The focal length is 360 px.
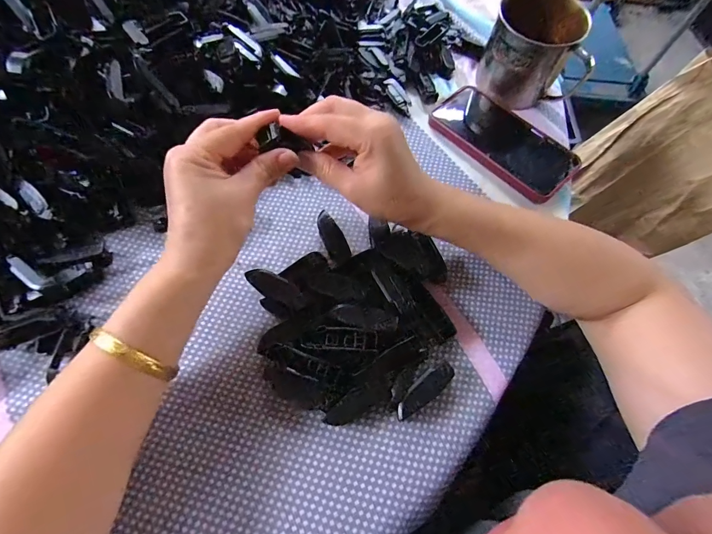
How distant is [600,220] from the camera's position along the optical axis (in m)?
1.002

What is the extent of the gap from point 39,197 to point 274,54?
242 mm

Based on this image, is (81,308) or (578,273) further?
(81,308)

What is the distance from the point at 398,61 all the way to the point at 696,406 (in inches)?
16.63

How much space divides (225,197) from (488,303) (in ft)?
0.755

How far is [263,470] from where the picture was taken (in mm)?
263

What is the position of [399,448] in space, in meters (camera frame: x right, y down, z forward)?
(0.033, 0.133, 0.271)

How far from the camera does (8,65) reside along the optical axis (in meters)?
0.287

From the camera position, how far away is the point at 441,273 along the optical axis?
318mm

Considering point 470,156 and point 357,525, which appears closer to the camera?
point 357,525

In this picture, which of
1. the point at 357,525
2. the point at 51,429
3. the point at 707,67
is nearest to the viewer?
the point at 51,429

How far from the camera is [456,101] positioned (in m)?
0.476

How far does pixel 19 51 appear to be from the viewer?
0.290m

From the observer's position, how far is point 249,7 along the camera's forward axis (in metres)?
0.387

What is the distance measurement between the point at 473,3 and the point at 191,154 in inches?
18.82

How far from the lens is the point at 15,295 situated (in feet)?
0.958

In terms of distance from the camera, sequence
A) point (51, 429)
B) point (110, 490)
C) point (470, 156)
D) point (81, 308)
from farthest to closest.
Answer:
point (470, 156) > point (81, 308) > point (110, 490) > point (51, 429)

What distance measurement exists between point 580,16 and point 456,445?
16.94 inches

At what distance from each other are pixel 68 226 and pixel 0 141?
7.6 centimetres

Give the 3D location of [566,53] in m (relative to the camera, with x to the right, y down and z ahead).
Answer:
(0.218, -0.222, 0.356)

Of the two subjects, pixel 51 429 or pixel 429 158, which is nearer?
pixel 51 429

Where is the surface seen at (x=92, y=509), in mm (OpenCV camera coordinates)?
(-149, 137, 219)

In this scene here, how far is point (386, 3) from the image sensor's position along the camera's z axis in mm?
479
